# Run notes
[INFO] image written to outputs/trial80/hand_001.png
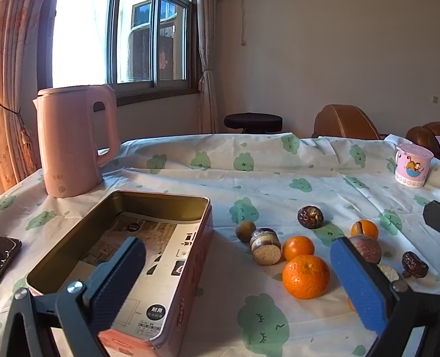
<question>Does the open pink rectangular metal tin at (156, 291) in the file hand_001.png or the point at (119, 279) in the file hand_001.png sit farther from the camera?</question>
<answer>open pink rectangular metal tin at (156, 291) in the file hand_001.png</answer>
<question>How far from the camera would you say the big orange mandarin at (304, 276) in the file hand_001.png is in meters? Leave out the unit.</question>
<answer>0.176</answer>
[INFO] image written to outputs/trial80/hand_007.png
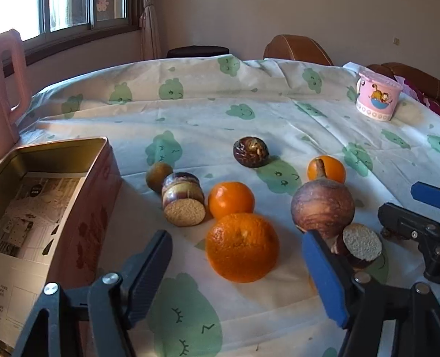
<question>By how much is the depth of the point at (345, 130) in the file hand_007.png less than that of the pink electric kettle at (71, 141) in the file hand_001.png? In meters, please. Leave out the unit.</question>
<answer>0.059</answer>
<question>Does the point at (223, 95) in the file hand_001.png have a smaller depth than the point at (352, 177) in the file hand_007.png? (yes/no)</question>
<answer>No.</answer>
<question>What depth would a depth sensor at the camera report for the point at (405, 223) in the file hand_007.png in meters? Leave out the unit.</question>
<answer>0.114</answer>
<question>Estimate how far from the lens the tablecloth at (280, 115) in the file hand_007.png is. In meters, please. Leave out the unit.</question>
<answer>0.333</answer>
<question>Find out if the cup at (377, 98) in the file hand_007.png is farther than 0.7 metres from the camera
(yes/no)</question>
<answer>No.</answer>
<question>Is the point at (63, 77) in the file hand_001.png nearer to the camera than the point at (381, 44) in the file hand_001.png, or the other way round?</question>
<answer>point at (63, 77) in the file hand_001.png</answer>
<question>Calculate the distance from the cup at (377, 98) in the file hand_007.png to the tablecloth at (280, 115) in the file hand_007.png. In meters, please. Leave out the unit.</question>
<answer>0.218</answer>
